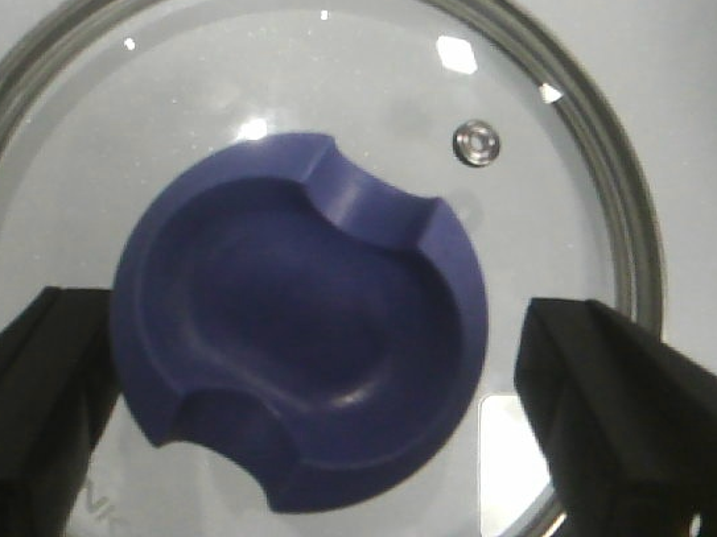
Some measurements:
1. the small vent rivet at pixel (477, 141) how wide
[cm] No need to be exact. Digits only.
1
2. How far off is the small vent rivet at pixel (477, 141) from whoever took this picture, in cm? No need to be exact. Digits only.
16
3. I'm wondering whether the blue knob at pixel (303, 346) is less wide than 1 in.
Nope.
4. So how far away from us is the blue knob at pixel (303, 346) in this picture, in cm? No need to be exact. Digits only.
11
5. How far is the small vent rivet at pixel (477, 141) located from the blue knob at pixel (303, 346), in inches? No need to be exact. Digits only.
3
